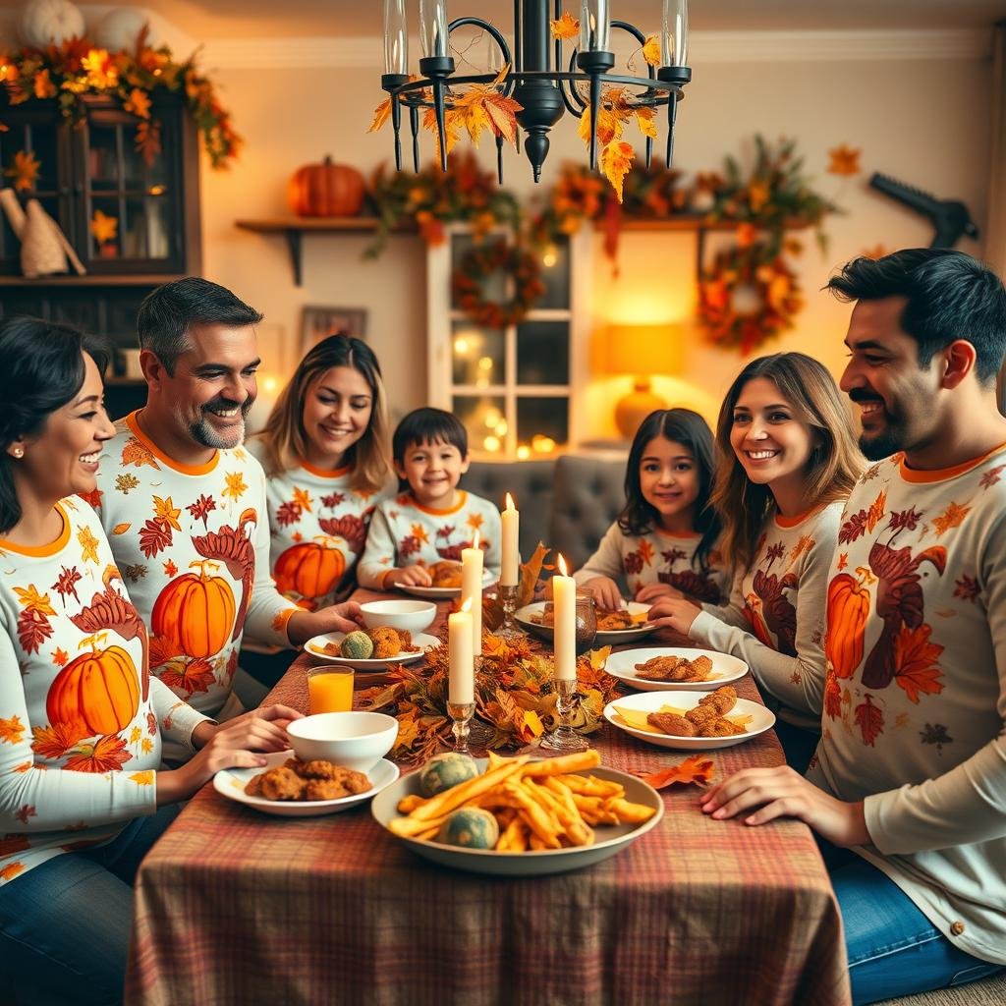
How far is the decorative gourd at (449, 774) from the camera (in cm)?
128.8
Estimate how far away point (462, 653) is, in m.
1.364
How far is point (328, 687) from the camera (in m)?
1.585
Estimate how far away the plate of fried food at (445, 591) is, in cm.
254.1
